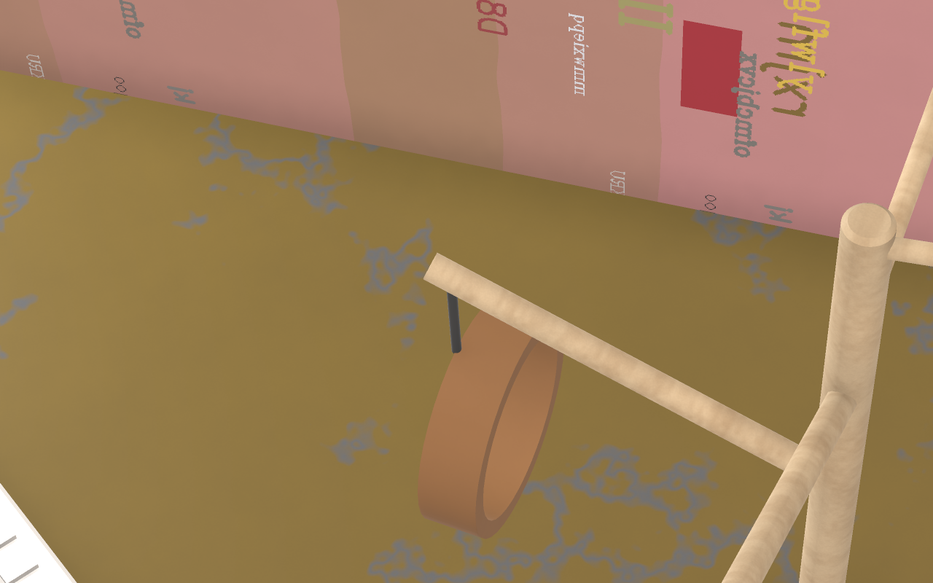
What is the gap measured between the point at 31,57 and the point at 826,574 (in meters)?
0.543

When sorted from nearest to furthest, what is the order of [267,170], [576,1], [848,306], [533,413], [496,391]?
[848,306] < [496,391] < [533,413] < [576,1] < [267,170]

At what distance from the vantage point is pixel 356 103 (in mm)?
1301

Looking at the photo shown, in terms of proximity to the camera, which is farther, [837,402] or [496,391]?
[496,391]

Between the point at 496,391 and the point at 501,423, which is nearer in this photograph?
the point at 496,391

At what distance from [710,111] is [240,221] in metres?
0.240

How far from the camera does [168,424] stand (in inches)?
48.49

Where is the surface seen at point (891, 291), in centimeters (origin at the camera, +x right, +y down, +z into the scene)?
(20.2, 0.0, 125.8)

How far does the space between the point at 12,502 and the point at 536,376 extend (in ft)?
0.892

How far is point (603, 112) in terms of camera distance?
1.253m

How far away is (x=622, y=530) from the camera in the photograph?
118.7 centimetres

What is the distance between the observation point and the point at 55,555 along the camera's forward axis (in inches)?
46.39

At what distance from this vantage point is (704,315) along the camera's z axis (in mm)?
1255

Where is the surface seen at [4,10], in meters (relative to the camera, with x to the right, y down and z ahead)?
(-0.231, -0.140, 1.323)

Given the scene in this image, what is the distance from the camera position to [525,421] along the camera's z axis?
1074 mm

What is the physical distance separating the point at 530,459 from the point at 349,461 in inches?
6.53

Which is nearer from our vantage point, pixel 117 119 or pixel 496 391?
pixel 496 391

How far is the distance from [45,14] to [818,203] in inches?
15.45

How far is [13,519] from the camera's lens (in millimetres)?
1188

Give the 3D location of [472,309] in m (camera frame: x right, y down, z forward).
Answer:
(0.003, 0.009, 1.263)

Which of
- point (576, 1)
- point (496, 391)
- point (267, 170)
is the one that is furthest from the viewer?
point (267, 170)

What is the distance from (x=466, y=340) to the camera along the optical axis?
100.6cm

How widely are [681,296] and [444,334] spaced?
114 millimetres
